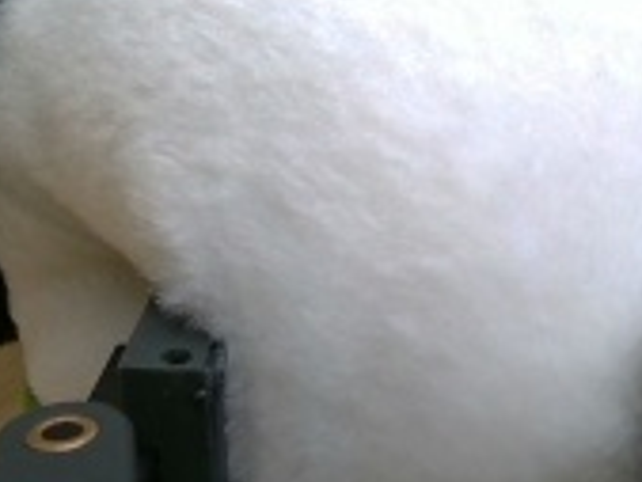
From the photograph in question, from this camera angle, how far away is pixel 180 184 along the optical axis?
8.0 centimetres

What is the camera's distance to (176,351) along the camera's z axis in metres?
0.078

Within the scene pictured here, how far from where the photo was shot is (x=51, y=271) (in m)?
0.101

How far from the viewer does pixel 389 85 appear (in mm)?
77

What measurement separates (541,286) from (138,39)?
4.6 centimetres

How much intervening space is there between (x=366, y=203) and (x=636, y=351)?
31 mm

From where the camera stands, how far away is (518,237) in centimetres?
7.7

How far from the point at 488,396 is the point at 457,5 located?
0.122ft

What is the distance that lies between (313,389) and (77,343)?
38 mm

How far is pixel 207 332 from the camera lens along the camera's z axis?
82 millimetres

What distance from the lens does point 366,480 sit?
0.269ft

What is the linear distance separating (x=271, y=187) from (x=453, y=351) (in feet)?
0.076

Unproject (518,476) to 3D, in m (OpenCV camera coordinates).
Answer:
(0.020, 0.023, 0.080)

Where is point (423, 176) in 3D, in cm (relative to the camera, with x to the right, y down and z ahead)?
(0.9, -0.6, 7.6)

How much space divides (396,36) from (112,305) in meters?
0.047

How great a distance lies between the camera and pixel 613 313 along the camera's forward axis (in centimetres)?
8.0

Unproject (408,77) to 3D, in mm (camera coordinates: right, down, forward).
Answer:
(8, -15, 77)

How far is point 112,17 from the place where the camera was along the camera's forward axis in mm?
83
